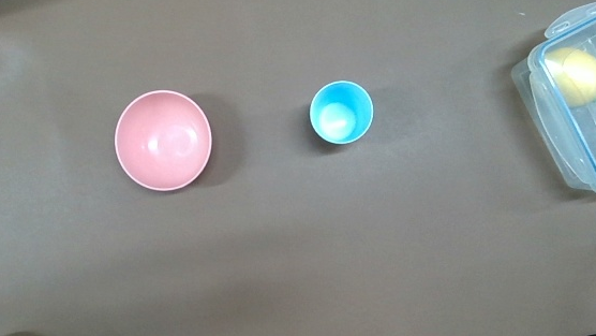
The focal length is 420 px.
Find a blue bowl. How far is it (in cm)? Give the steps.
Location: (343, 106)
Endpoints: (310, 112), (372, 112)
Span in pixels = 372 - 310 = 62 px
Physical span: about 8.1 cm
Depth = focal length * physical span / span in pixels = 420 * 8.1 / 62 = 54.9 cm
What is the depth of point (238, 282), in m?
0.614
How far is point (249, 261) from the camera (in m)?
0.612
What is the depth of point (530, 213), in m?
0.571
